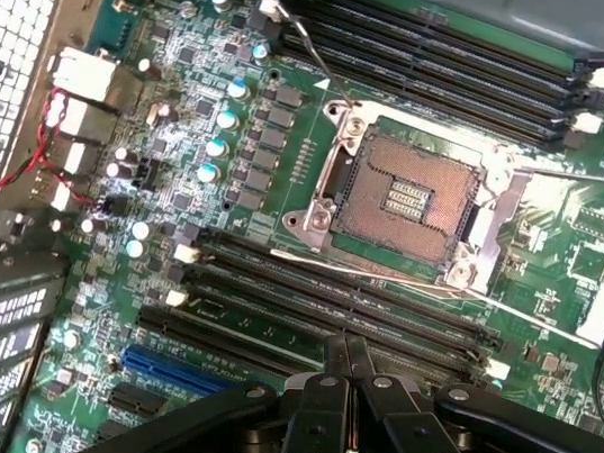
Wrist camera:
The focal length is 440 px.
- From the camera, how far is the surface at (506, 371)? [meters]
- 0.191 meters
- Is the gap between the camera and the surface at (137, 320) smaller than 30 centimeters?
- yes
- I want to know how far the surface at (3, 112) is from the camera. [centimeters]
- 17.1 centimeters
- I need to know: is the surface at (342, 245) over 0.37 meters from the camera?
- no
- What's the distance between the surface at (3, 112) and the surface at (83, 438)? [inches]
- 6.3 inches
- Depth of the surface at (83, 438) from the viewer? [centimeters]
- 22.3 centimeters
